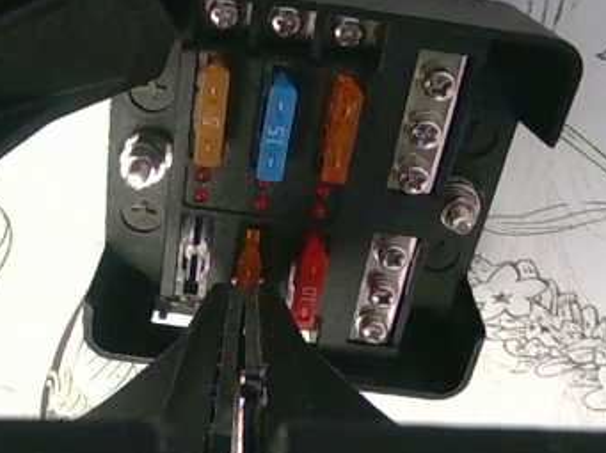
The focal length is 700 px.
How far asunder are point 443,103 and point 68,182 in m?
0.093

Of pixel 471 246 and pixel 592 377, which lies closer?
pixel 471 246

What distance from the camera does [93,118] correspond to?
0.163 meters

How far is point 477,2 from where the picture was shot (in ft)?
0.483

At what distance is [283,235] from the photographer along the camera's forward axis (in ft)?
0.490

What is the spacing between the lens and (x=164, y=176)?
144 mm

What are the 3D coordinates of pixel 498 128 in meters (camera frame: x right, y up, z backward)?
(0.040, 0.020, -0.146)

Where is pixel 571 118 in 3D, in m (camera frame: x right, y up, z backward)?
(0.063, 0.025, -0.168)

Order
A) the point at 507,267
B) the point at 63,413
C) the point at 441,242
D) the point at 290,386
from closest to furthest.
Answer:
the point at 290,386 < the point at 441,242 < the point at 507,267 < the point at 63,413

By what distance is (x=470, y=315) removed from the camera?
161 mm

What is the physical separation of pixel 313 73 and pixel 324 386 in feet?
0.215

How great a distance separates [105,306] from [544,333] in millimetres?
120

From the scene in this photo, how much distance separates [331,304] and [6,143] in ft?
0.264

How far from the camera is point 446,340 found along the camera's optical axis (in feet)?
0.544

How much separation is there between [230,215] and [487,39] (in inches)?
2.41

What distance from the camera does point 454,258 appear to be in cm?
15.7

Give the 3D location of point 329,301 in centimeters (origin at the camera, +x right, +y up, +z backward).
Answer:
(0.6, -1.7, -15.6)

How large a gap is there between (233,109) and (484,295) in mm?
93

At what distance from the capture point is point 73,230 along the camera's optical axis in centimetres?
17.8

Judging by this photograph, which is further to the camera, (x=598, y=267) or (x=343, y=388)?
(x=598, y=267)

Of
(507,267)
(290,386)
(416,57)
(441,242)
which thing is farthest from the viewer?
(507,267)

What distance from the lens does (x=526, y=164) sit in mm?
173
